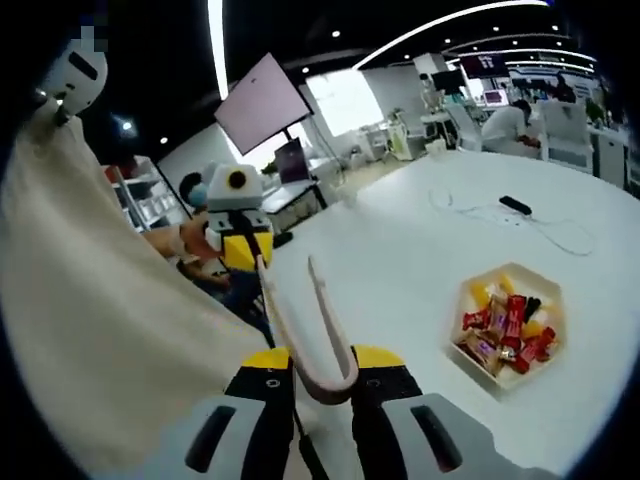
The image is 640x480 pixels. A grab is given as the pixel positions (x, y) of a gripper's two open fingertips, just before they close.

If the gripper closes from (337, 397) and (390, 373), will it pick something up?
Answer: No

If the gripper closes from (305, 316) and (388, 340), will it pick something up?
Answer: No

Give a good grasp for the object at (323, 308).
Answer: [[318, 328], [355, 309]]

